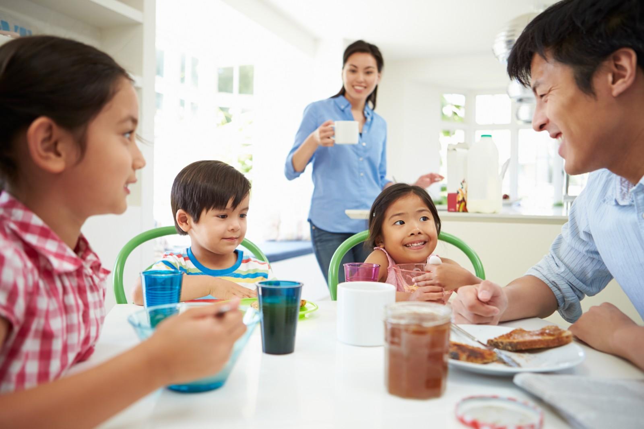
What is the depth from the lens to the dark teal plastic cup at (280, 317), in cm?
78.9
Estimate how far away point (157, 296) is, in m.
0.948
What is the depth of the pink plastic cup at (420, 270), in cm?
108.9
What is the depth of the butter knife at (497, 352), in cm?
75.9
